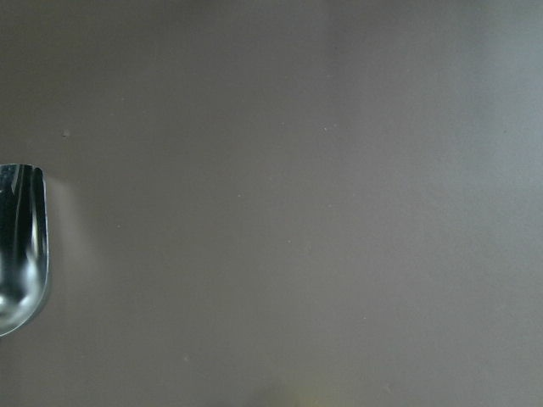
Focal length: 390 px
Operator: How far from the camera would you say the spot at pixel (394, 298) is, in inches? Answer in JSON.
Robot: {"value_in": 14.1}
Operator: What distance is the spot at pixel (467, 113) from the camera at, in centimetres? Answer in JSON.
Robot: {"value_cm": 34.9}
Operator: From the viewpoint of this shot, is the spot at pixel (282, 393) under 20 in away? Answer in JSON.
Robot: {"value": true}
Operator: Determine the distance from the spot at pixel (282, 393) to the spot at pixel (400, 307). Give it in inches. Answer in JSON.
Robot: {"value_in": 5.3}
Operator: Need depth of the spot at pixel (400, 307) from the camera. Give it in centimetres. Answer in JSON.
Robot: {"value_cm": 35.8}
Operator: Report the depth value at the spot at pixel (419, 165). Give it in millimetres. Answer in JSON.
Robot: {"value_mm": 352}
